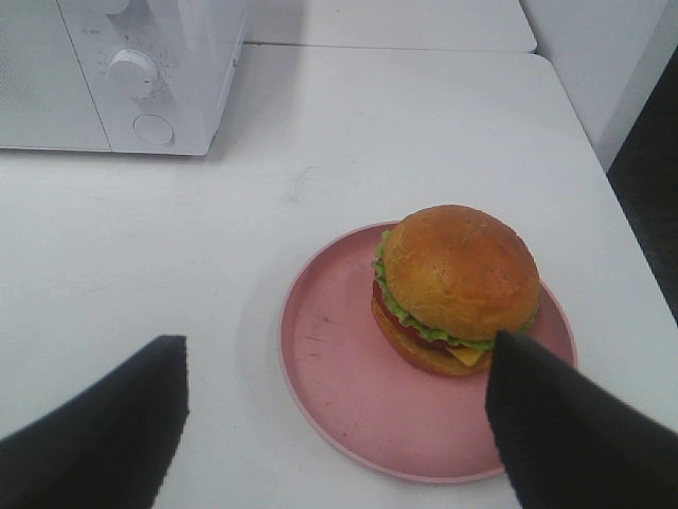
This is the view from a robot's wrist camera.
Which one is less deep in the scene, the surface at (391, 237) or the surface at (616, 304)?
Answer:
surface at (391, 237)
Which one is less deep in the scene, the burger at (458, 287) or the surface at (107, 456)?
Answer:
surface at (107, 456)
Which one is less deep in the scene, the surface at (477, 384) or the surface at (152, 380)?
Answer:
surface at (152, 380)
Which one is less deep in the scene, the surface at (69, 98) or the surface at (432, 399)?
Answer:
surface at (432, 399)
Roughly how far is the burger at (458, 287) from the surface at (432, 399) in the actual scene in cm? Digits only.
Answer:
9.6
